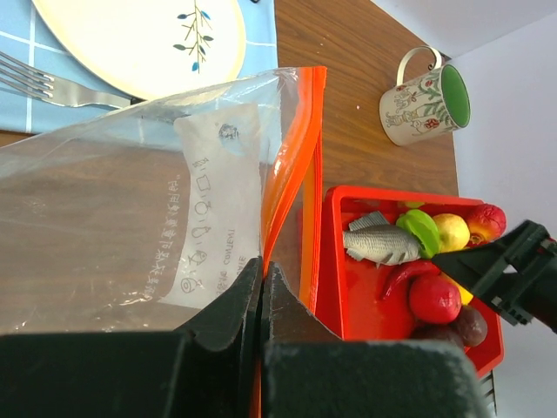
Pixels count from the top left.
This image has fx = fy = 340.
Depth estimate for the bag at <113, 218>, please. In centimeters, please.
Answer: 28.1 centimeters
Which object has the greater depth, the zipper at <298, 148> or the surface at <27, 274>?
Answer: the surface at <27, 274>
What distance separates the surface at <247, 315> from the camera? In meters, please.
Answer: 0.088 meters
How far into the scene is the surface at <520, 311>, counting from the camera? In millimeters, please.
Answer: 370 millimeters
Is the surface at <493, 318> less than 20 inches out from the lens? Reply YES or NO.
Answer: NO
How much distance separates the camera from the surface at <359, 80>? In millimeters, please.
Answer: 554 millimeters
